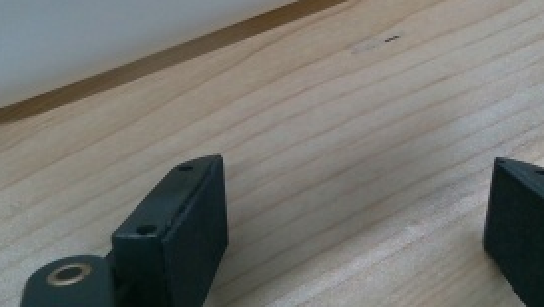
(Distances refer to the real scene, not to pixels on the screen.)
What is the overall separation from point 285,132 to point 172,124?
0.033 meters

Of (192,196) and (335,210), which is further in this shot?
(335,210)

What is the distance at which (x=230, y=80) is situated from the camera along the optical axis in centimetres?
13.3

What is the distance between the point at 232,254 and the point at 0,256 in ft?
0.184

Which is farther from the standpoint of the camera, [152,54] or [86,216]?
[152,54]

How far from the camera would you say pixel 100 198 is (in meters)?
0.117

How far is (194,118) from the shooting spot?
0.127 m

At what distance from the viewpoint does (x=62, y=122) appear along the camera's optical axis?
0.428 ft

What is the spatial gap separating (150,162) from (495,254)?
0.298 ft

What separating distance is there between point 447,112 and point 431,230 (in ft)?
0.122

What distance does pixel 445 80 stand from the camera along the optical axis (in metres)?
0.127

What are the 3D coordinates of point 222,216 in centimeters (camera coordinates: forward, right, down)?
(9.2, -1.0, 1.3)

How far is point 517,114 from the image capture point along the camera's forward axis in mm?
118

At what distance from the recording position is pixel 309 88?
0.425ft

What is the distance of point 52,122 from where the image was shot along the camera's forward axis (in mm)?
131

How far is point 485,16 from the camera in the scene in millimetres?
139

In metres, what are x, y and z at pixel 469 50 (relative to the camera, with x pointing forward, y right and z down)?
(0.132, 0.063, -0.033)

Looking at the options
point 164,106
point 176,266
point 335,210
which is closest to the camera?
point 176,266

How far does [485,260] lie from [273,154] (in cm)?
6.0

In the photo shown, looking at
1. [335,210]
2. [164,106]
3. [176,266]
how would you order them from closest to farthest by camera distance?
[176,266] → [335,210] → [164,106]

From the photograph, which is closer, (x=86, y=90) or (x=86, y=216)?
(x=86, y=216)

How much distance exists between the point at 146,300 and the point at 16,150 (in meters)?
0.082

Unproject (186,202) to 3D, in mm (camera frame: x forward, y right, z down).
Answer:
(75, -14, 8)
